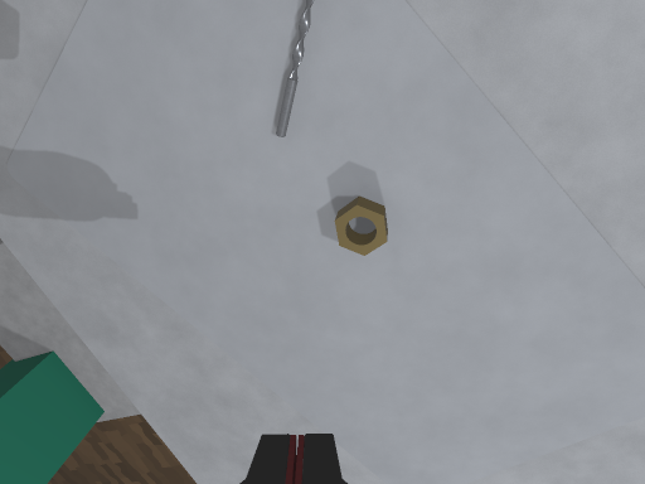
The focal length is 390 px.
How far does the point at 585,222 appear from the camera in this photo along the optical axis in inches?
11.63

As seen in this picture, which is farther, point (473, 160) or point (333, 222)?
point (333, 222)

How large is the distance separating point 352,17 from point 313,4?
0.027m

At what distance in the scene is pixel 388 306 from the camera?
361 millimetres

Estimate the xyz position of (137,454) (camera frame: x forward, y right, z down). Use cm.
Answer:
(217.5, -101.8, 117.1)

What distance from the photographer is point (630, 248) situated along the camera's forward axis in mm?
299

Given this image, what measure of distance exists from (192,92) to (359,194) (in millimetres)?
152

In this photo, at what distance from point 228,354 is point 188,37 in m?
0.304

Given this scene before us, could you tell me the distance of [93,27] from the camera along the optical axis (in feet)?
0.968

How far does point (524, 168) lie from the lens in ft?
0.937

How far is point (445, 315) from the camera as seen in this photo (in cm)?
35.4

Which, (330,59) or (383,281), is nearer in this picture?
(330,59)

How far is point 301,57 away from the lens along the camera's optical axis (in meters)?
0.274

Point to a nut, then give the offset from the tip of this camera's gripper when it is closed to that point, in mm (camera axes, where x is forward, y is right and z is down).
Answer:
(358, 238), offset (192, 38, -73)

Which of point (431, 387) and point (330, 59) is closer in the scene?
point (330, 59)

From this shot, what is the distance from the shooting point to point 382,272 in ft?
1.135

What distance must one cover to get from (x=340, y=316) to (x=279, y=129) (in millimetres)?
182

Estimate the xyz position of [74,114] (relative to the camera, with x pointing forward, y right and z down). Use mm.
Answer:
(330, -207, -107)
